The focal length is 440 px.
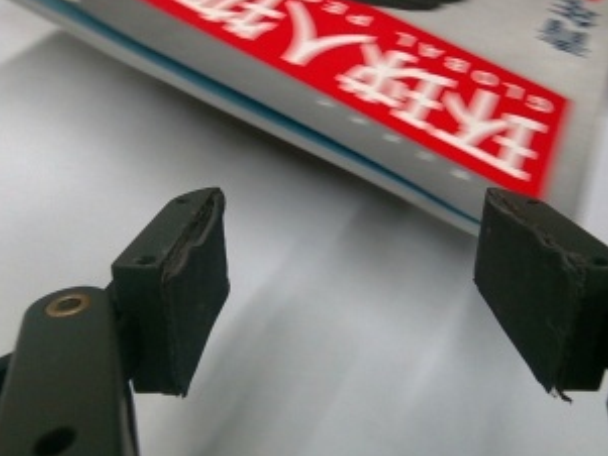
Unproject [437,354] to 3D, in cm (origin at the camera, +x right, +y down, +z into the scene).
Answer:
(4.0, 3.8, 12.9)

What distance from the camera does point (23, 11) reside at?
0.19 m

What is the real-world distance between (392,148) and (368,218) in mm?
37

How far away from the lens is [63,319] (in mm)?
66

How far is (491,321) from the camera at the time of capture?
0.444 feet

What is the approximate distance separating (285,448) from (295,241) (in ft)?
0.20

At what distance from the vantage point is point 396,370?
0.412 ft

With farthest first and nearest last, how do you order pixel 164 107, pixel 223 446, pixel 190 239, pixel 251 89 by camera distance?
pixel 164 107, pixel 251 89, pixel 223 446, pixel 190 239

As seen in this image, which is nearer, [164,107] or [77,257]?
[77,257]

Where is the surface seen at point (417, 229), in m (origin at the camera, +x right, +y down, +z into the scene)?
(0.039, 0.000, 0.149)

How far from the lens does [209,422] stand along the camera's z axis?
0.378ft

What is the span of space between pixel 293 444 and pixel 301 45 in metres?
0.12

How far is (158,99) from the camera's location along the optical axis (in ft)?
0.55

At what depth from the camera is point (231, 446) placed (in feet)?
0.37

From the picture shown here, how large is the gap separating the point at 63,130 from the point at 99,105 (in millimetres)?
16

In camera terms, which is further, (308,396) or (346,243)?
(346,243)

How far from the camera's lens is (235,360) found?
0.12m

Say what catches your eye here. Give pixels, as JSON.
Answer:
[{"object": "red band", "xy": [382, 65]}]
